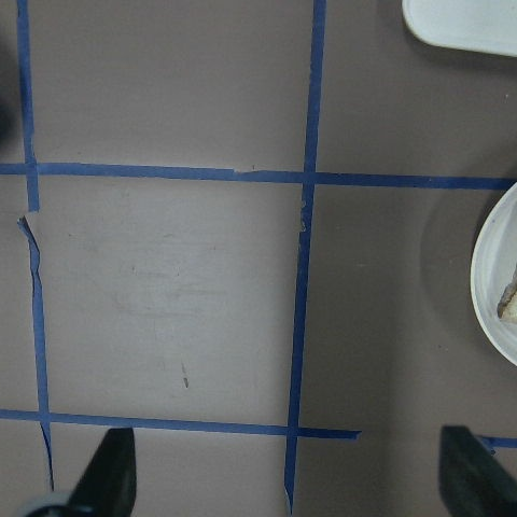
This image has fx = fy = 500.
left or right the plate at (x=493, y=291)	right
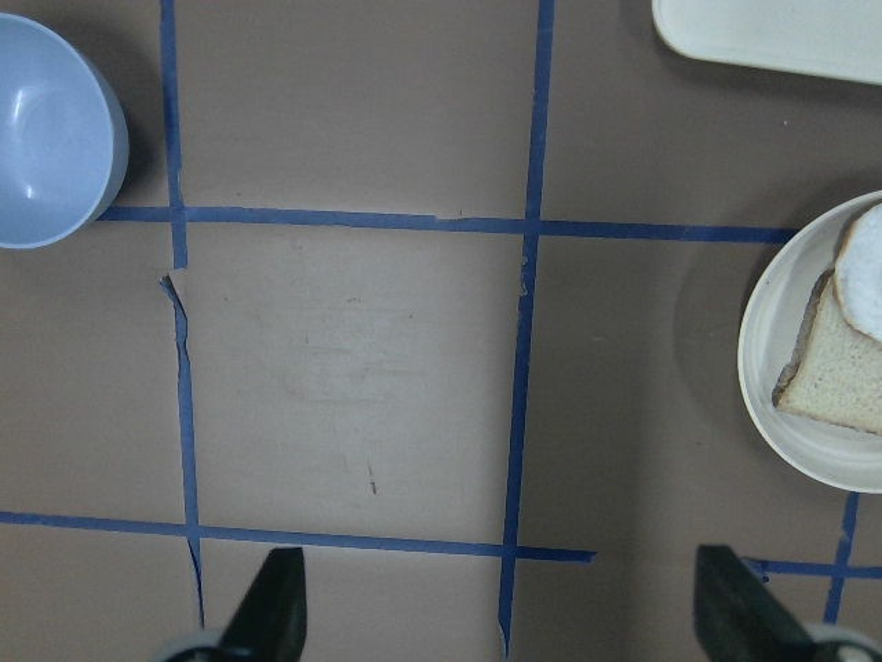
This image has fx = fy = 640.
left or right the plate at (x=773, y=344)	right
